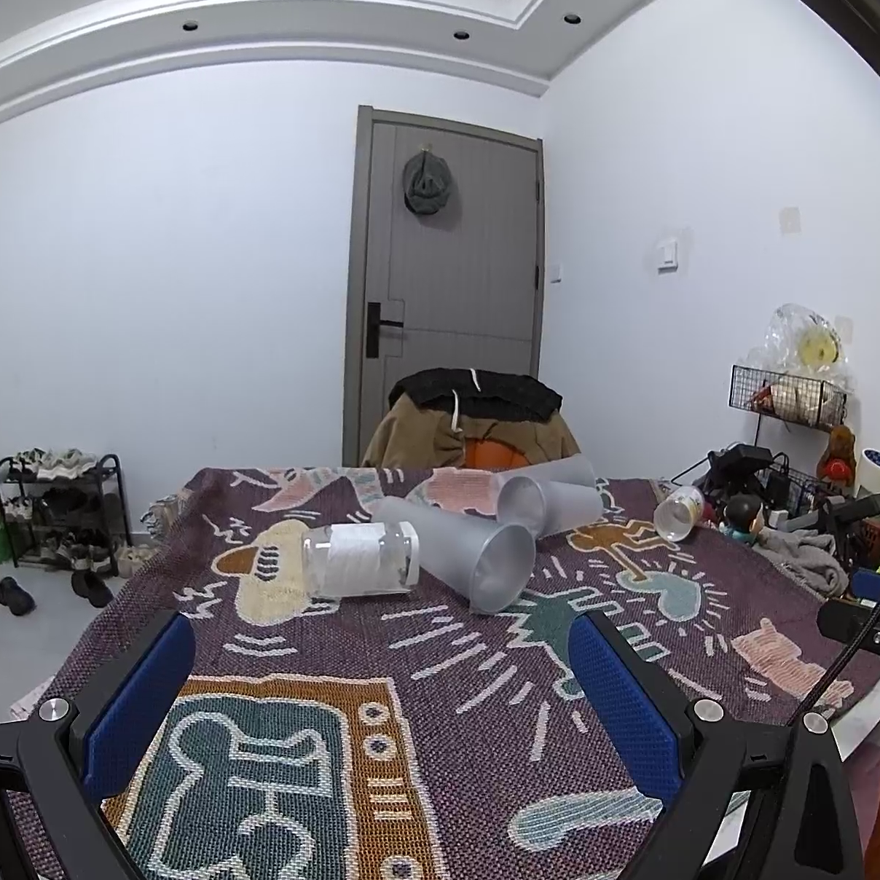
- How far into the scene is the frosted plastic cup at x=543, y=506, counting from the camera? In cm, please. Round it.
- 49 cm
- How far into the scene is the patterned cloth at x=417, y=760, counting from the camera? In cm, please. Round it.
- 23 cm
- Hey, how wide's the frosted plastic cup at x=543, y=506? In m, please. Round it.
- 0.07 m
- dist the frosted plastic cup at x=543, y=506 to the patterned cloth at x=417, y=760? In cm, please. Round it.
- 34 cm
